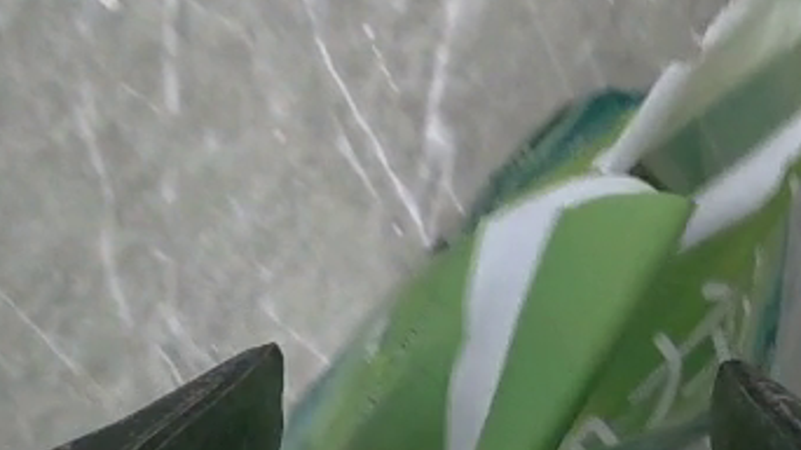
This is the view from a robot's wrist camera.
To grasp the green bag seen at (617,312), the jaws have to slide right.
The green bag has a depth from the camera of sixteen centimetres.
